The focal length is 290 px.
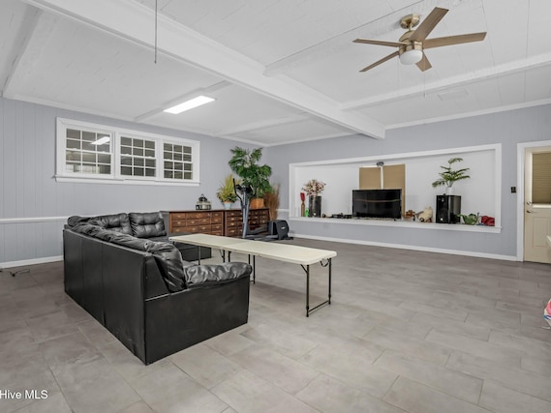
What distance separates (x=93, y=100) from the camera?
5196mm

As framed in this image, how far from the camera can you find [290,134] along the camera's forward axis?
8.17m

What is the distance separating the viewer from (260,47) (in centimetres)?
347

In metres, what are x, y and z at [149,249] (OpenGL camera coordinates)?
(-0.96, -0.32, -2.20)

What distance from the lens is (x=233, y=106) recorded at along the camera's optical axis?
5.68 m

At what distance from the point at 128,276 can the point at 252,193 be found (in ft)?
19.3

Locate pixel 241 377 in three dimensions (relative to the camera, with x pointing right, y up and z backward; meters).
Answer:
(-0.23, -1.16, -1.98)

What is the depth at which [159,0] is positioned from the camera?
2.64 m

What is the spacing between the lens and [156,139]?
272 inches

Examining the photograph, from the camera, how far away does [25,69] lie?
3778 millimetres

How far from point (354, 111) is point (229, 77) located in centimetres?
326

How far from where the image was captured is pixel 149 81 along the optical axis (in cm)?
442

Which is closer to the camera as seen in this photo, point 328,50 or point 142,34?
point 142,34

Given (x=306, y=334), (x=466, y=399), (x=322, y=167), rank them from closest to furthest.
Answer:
(x=466, y=399) → (x=306, y=334) → (x=322, y=167)

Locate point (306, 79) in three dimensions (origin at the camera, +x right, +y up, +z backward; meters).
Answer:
(0.46, 1.91, -4.43)

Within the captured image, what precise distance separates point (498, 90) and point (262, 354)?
18.0 ft

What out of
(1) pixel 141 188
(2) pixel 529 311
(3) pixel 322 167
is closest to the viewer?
(2) pixel 529 311

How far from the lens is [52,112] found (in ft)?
17.6

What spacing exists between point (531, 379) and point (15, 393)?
335cm

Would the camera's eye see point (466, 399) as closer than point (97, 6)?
Yes

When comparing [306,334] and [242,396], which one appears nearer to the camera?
[242,396]

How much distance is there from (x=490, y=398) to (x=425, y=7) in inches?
119

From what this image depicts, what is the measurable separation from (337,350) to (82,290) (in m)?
2.70
